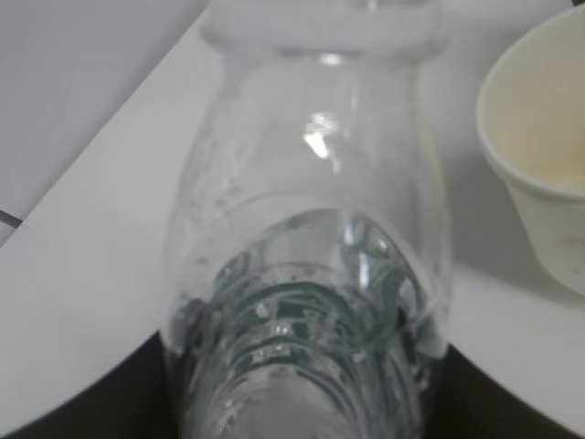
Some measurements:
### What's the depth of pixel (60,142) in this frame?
0.387 m

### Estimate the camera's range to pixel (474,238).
0.224 m

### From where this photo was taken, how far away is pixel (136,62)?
0.413 m

